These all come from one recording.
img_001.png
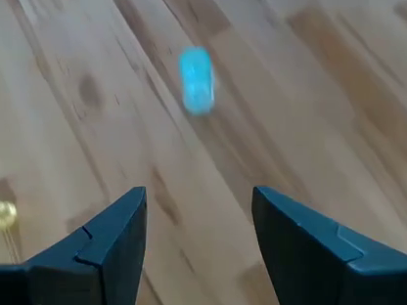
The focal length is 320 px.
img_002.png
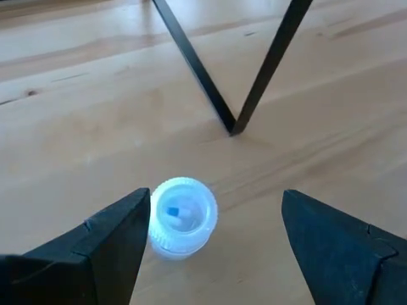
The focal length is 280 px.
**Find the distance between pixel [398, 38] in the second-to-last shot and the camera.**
around 30.9 centimeters

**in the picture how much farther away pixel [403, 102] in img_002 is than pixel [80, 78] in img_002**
around 3.9 centimeters

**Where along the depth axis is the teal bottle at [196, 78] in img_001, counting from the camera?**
around 22.9 centimeters

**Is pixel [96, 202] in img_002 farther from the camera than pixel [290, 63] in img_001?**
no

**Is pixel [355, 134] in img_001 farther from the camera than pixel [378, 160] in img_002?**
yes

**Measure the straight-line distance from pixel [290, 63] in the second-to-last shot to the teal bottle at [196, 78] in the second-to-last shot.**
around 11.6 centimeters

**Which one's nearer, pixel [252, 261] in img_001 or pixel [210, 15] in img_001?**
pixel [252, 261] in img_001

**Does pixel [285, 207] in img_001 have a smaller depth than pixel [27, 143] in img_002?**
yes

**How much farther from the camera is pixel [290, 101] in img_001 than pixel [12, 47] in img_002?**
7.9 centimeters

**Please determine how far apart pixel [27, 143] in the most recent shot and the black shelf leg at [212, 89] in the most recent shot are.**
around 13.8 centimeters

